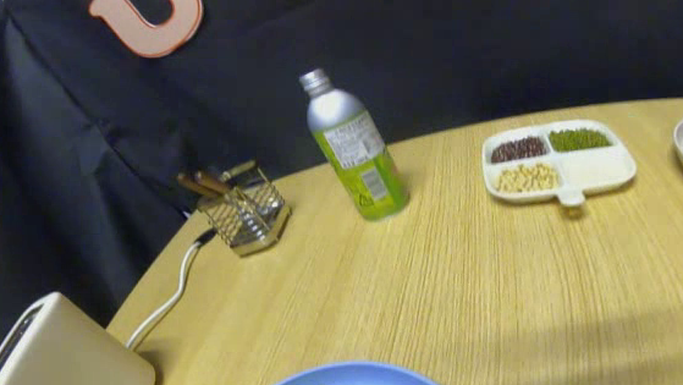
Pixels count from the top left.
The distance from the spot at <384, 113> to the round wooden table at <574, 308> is 57 centimeters.
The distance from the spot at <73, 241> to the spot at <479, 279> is 105 centimeters.
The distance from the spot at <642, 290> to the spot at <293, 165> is 80 centimeters.
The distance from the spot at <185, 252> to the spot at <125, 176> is 51 centimeters.
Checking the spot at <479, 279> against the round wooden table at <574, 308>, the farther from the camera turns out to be the spot at <479, 279>.
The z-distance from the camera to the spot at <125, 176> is 104 centimeters.
